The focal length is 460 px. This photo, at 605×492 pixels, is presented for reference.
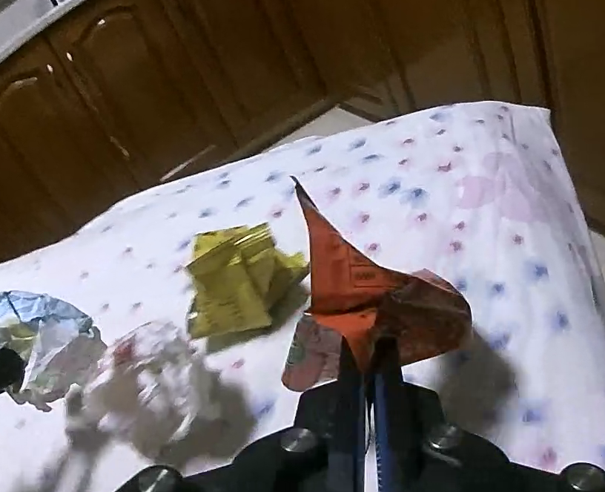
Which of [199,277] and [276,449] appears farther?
[199,277]

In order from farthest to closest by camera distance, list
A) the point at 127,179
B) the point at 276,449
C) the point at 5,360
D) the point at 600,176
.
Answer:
1. the point at 127,179
2. the point at 600,176
3. the point at 5,360
4. the point at 276,449

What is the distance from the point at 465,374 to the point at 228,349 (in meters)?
0.121

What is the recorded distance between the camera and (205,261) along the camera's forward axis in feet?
0.698

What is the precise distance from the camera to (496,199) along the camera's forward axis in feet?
0.724

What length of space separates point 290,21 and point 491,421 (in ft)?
4.603

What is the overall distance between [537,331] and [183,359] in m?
0.140

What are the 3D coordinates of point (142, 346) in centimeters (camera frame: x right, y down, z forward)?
(-6.6, 4.1, 17.7)

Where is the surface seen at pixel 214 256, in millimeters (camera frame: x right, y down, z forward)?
(-41, 5, 212)

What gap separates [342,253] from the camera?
0.122 meters

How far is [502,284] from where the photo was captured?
0.181 meters

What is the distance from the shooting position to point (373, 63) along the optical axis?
107.1 cm

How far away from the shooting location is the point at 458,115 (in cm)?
29.7

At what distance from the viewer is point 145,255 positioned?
338mm

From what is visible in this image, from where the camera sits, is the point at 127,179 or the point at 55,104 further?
the point at 127,179

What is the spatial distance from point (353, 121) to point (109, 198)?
2.653ft

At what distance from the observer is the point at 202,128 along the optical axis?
1.377m

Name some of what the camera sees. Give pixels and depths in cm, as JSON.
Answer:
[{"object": "blue-and-white wrapper", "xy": [38, 333], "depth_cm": 20.2}, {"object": "yellow wrapper", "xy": [236, 281], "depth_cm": 21.5}, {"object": "red-orange wrapper", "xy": [367, 293], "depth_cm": 12.0}, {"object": "crumpled white-and-red wrapper", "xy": [147, 378], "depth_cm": 17.3}]
